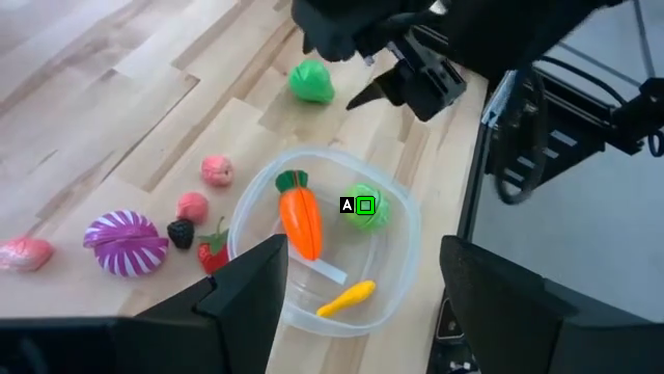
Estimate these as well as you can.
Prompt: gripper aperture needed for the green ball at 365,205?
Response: The physical width of the green ball at 365,205 comes out to 47 millimetres.

